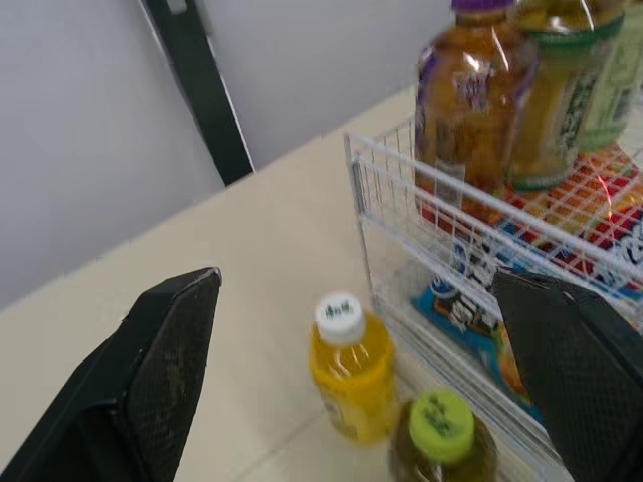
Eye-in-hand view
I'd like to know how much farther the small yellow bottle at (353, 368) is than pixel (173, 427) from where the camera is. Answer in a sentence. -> Seen from the camera, the small yellow bottle at (353, 368) lies further off than pixel (173, 427) by about 0.179 metres.
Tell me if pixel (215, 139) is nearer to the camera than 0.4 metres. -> no
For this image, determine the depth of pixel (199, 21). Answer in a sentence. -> In this image, the depth of pixel (199, 21) is roughly 0.588 metres.
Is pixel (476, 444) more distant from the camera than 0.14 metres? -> yes
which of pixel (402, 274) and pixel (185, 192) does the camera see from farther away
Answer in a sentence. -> Out of pixel (402, 274) and pixel (185, 192), the one further from the camera is pixel (185, 192).
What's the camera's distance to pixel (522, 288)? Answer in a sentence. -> Measured from the camera, pixel (522, 288) is 0.089 metres away.
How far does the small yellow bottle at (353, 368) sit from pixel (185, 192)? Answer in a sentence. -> The straight-line distance between pixel (185, 192) and the small yellow bottle at (353, 368) is 0.611 metres.
